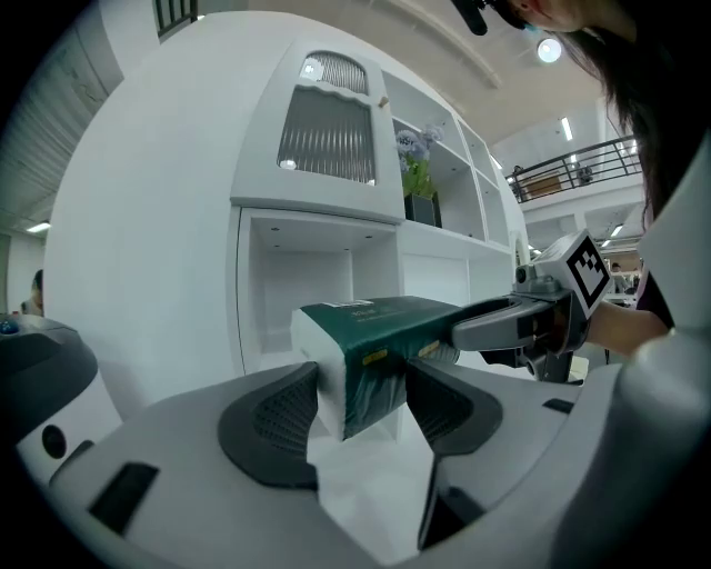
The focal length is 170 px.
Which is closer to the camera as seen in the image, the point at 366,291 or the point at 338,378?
the point at 338,378

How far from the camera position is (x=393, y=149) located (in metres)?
0.31

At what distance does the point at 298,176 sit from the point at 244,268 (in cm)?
16.2

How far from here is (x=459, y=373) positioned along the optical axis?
6.0cm

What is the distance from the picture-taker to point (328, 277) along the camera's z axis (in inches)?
20.11

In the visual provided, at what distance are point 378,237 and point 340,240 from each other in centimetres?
8.8

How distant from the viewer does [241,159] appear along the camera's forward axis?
19.0 cm

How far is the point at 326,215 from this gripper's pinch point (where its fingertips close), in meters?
0.23

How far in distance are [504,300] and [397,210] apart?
0.24 metres

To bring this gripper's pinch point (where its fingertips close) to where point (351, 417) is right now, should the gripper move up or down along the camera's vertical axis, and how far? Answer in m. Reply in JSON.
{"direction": "down", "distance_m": 0.019}

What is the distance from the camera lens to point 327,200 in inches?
9.74

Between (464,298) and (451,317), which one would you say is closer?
(451,317)

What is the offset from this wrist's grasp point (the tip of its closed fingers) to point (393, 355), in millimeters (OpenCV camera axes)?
(12, -14, -24)

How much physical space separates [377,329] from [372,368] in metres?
0.02

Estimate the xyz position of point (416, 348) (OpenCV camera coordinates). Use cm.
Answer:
(3.6, 4.1, 9.6)

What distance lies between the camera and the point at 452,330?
12.5 cm

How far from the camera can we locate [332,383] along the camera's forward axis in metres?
0.08

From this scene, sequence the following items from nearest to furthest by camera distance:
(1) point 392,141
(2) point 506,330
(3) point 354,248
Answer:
(2) point 506,330
(1) point 392,141
(3) point 354,248

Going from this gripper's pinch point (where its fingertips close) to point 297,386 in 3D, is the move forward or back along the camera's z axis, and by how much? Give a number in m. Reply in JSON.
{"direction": "back", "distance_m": 0.045}

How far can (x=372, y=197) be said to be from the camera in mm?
283

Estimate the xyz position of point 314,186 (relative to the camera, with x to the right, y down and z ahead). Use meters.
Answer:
(-0.067, -0.152, 0.240)

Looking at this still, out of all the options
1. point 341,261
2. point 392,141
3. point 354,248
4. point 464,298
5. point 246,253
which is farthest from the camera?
point 464,298

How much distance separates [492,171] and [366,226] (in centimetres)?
89.4

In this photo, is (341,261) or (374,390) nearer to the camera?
(374,390)

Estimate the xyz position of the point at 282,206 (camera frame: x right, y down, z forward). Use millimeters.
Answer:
(-113, -115, 229)

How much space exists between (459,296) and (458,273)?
0.12m

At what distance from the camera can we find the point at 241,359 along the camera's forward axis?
19.9 cm
